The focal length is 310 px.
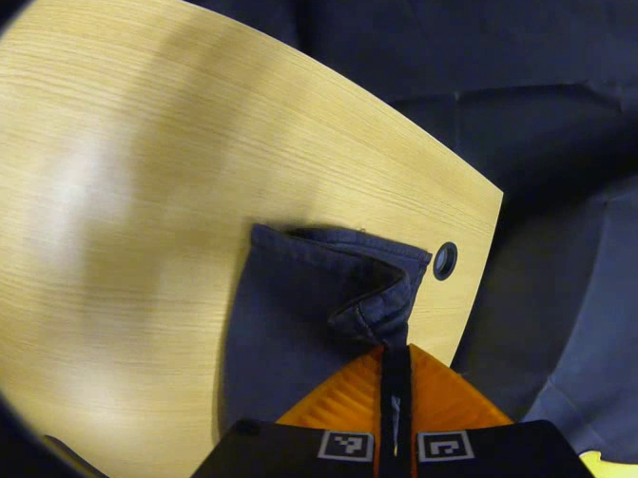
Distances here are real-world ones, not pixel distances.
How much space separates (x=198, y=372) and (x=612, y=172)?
0.53 m

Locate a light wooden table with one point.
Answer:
[108, 185]

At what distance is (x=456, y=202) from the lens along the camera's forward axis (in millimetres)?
321

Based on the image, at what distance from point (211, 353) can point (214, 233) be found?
0.11 m

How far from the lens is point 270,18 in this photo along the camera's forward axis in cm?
48.7

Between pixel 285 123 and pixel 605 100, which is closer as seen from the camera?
pixel 285 123

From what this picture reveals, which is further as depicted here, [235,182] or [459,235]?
[459,235]

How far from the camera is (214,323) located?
0.21 metres

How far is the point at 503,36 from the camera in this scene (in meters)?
0.31

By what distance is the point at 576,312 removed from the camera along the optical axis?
0.27 metres

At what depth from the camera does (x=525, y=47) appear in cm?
30.0

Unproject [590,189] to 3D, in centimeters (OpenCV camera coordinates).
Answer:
(35.4, -7.5, 27.8)

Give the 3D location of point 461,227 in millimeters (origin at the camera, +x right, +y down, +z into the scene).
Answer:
(171, -15, 338)

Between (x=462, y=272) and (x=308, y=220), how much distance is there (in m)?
0.24

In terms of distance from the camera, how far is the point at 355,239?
0.25m

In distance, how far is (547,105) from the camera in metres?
0.33

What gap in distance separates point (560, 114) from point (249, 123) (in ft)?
1.46

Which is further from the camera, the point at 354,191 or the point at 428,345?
the point at 428,345
